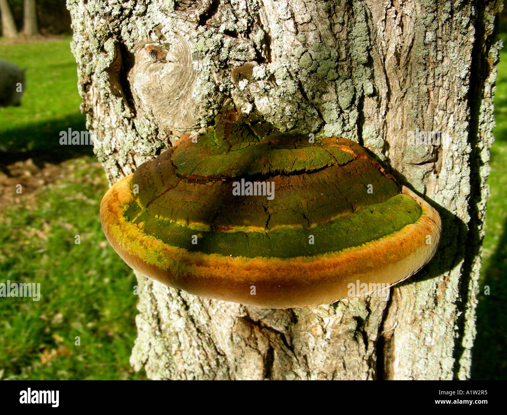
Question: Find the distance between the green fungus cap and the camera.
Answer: roughly 362 millimeters

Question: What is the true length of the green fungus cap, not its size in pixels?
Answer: roughly 245 millimeters

